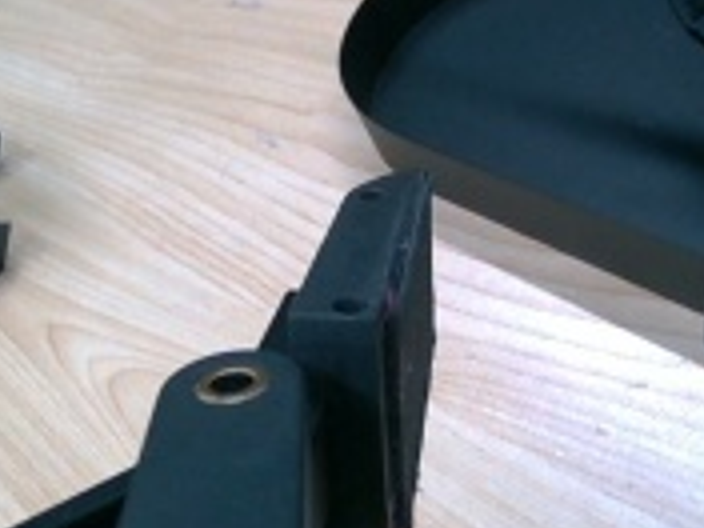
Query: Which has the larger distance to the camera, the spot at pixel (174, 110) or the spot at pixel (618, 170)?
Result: The spot at pixel (174, 110)
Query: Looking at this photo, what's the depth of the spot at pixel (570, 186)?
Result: 0.278 metres
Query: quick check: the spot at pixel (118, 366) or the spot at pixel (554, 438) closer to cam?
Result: The spot at pixel (554, 438)
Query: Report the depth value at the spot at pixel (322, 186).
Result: 0.334 metres
